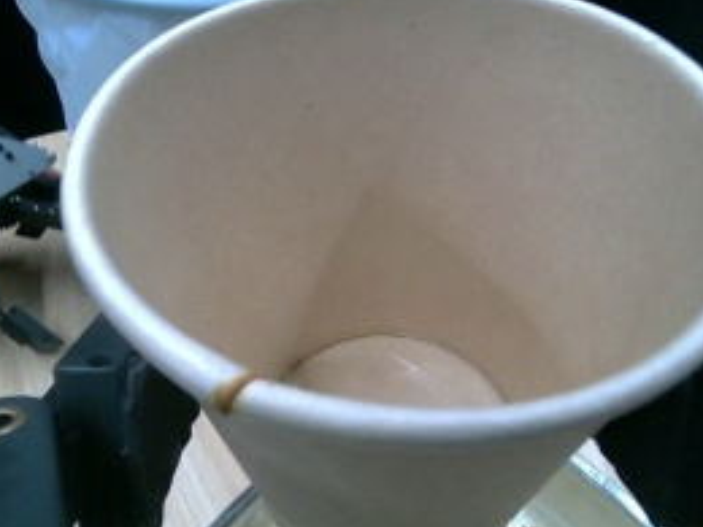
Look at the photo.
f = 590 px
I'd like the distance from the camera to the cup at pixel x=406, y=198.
I'd say 121 mm.
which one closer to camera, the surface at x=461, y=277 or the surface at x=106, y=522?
the surface at x=106, y=522
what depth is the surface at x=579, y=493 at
Maybe 203 mm.
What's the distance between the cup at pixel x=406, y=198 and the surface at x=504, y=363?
Approximately 45 mm.
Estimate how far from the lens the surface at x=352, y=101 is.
The depth is 99 mm.
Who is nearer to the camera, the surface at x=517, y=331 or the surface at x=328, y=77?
The closer one is the surface at x=328, y=77.
